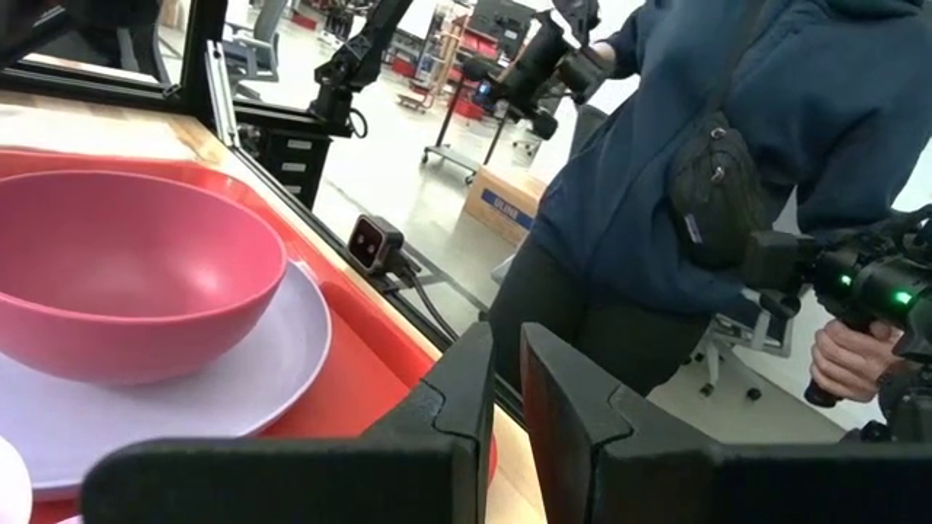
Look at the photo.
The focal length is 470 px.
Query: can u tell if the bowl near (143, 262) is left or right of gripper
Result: left
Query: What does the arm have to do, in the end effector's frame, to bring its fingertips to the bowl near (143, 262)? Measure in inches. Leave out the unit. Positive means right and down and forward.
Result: [-8.9, 1.9, 7.6]
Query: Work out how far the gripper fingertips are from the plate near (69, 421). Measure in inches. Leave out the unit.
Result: 10.0
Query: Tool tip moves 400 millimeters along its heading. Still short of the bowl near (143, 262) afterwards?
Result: no
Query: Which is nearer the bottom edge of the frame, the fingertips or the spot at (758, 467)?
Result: the spot at (758, 467)
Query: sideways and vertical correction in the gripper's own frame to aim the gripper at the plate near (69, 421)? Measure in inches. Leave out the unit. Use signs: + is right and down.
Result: [-8.4, 3.9]
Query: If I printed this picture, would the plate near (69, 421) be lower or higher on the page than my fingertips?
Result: lower
